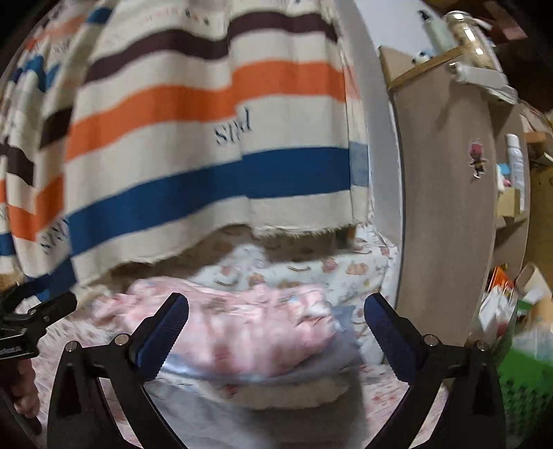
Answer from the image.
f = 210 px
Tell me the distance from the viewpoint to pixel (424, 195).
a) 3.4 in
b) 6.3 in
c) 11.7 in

c

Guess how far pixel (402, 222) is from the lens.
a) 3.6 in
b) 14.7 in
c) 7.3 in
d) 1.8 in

b

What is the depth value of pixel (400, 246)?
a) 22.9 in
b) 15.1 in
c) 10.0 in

b

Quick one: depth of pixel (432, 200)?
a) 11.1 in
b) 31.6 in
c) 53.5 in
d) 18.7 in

a

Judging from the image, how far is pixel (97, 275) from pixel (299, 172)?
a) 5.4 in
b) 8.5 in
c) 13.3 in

c

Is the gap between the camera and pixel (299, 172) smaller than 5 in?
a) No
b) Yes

a

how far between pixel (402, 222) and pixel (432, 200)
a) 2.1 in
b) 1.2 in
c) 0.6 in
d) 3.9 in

d

